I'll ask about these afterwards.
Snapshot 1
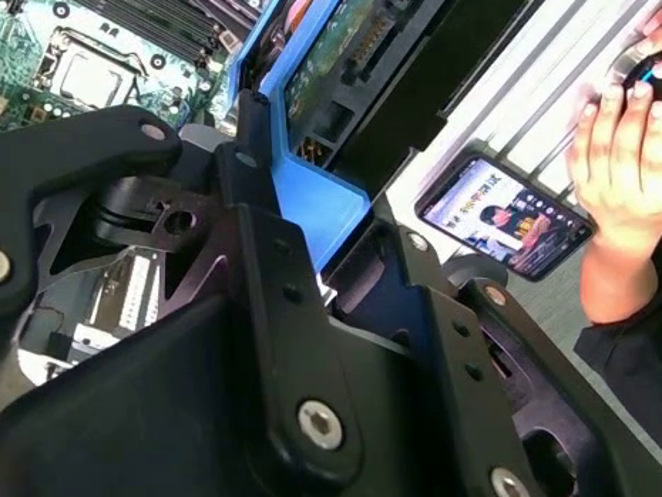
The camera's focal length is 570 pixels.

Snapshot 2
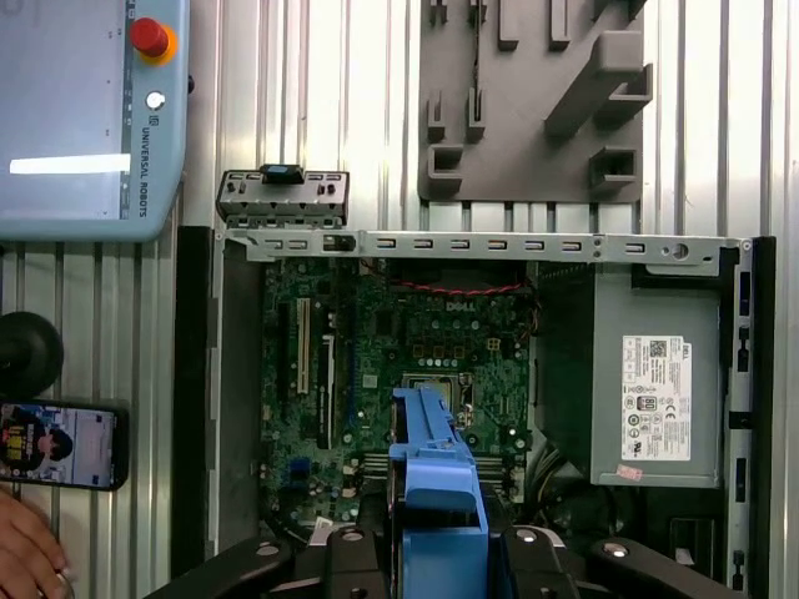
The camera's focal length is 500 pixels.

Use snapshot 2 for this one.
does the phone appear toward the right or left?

left

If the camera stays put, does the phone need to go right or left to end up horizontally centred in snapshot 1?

left

